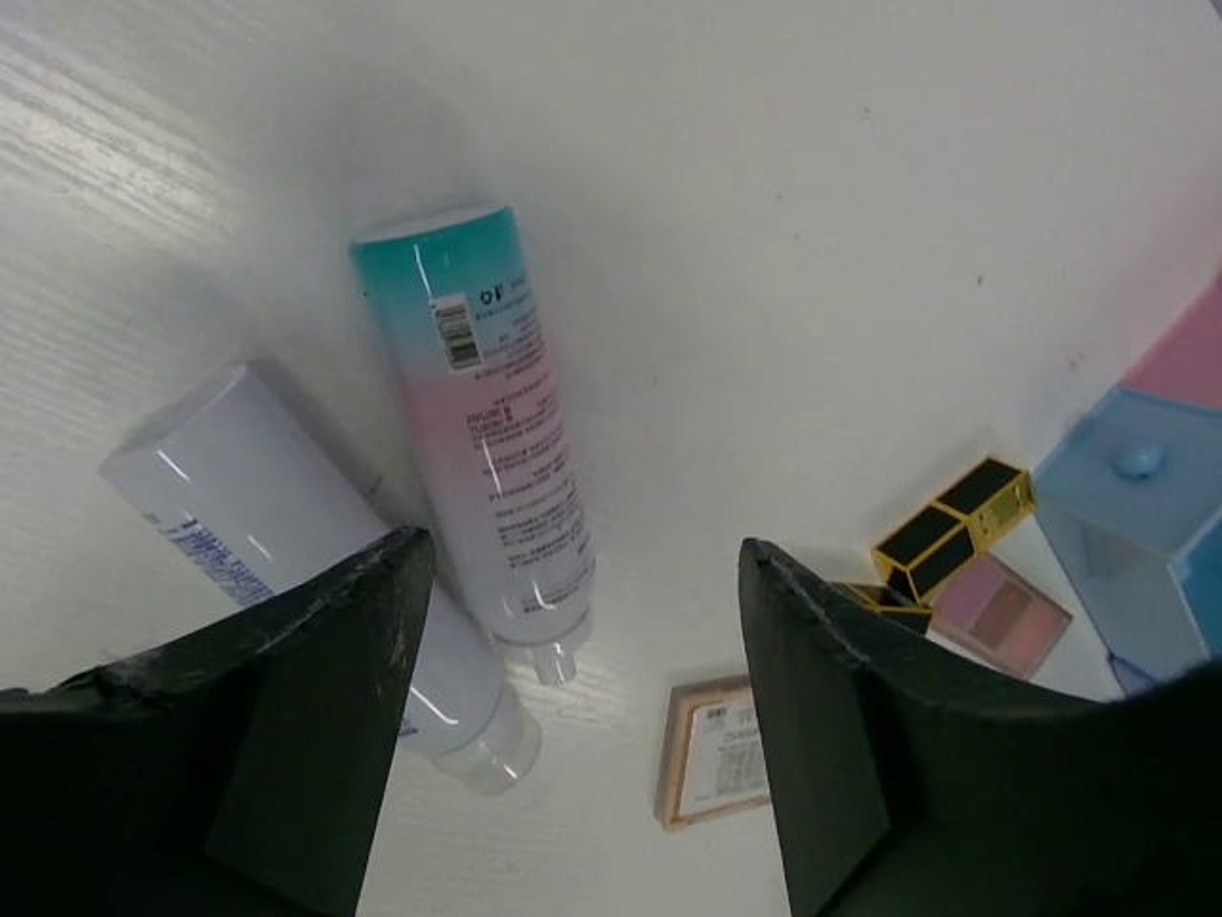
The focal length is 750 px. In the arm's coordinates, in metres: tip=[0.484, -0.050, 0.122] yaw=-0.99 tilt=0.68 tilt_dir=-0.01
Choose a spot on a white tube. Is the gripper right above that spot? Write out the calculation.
White tube: at (308, 554)
Spot straight below the gripper: (494, 458)
Offset right in the picture ~ -0.050 m
Offset up in the picture ~ -0.022 m
Picture right, in the arm's axes = (cos(yaw), sin(yaw)) = (cos(-0.99), sin(-0.99)) = (0.549, -0.836)
Picture up, in the arm's axes = (-sin(yaw), cos(yaw)) = (0.836, 0.549)
Move = offset right * picture right + offset up * picture up = -0.050 * (0.549, -0.836) + (-0.022) * (0.836, 0.549) = (-0.046, 0.030) m
Goal = tip + move = (0.484, -0.050) + (-0.046, 0.030) = (0.438, -0.020) m
Distance to move = sqrt((-0.046)**2 + 0.030**2) = 0.055 m
Lined up (within 0.02 m)? 0.055 >= 0.02, so no
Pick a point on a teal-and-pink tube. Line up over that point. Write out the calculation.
Teal-and-pink tube: at (501, 409)
Spot straight below the gripper: (494, 458)
Offset right in the picture ~ 0.002 m
Offset up in the picture ~ 0.013 m
Picture right, in the arm's axes = (cos(yaw), sin(yaw)) = (cos(-0.99), sin(-0.99)) = (0.549, -0.836)
Picture up, in the arm's axes = (-sin(yaw), cos(yaw)) = (0.836, 0.549)
Move = offset right * picture right + offset up * picture up = 0.002 * (0.549, -0.836) + 0.013 * (0.836, 0.549) = (0.012, 0.005) m
Goal = tip + move = (0.484, -0.050) + (0.012, 0.005) = (0.496, -0.045) m
Distance to move = sqrt(0.012**2 + 0.005**2) = 0.013 m
Already lined up (within 0.02 m)? 0.013 < 0.02, so yes
